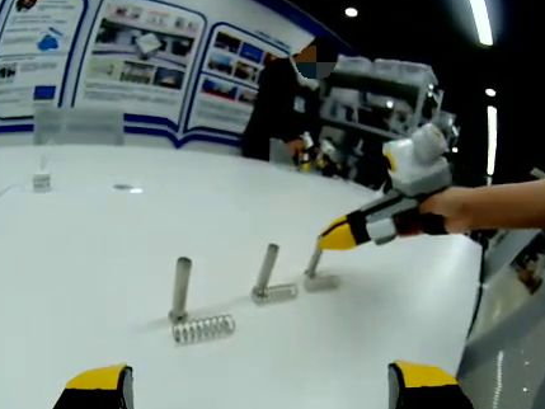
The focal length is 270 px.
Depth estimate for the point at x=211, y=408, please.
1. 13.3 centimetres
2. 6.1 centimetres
1. 13.3 centimetres
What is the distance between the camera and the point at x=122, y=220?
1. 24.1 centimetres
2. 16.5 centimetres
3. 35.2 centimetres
3. 35.2 centimetres
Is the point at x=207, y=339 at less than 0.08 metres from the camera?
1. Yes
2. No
2. No
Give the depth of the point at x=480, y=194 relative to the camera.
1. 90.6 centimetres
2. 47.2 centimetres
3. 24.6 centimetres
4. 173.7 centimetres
3. 24.6 centimetres
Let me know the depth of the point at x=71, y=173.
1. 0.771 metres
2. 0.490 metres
2. 0.490 metres
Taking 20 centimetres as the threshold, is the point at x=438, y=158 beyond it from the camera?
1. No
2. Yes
2. Yes
